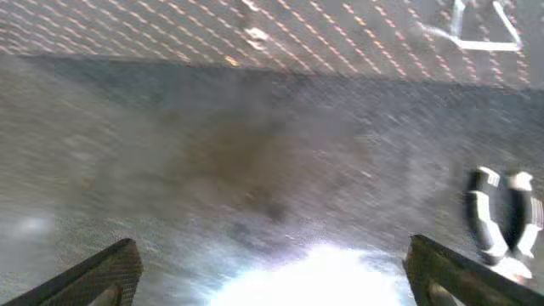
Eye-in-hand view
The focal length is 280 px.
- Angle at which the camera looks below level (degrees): 79
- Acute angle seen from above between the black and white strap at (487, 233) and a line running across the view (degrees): 86
